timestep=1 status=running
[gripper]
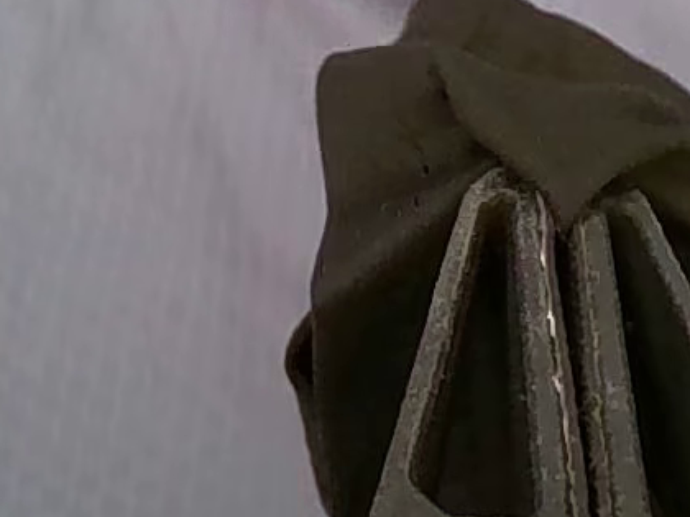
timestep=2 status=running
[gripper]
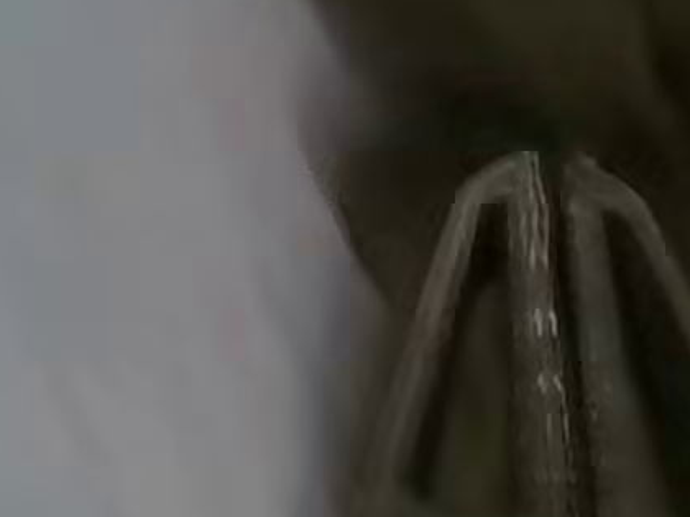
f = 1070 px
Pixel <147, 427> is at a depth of 22 centimeters.
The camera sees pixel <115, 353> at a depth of 23 centimeters.
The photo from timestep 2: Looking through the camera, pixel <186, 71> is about 24 centimeters away.
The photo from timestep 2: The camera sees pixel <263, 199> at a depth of 23 centimeters.
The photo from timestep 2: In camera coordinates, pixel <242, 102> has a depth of 23 centimeters.
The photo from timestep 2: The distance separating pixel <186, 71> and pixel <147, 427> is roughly 8 centimeters.
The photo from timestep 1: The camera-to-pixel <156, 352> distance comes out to 27 centimeters.
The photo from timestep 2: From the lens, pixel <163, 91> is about 24 centimeters away.
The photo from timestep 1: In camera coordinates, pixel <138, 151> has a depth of 30 centimeters.
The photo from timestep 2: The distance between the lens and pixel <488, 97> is 22 centimeters.
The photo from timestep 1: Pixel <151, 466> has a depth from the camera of 25 centimeters.
